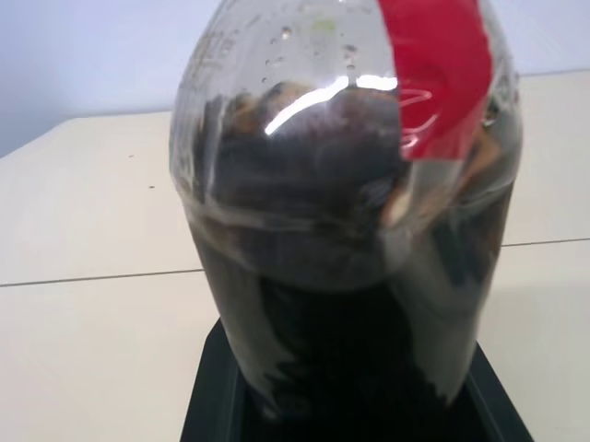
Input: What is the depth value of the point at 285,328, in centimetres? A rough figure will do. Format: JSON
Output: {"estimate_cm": 6}
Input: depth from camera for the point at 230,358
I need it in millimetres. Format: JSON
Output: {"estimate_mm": 64}
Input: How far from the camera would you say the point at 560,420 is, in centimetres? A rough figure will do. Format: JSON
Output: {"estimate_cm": 12}
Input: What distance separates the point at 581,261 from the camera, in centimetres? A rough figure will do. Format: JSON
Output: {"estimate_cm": 18}
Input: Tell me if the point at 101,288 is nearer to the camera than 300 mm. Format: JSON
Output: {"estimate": true}
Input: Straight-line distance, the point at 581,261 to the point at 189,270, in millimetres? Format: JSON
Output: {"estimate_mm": 210}
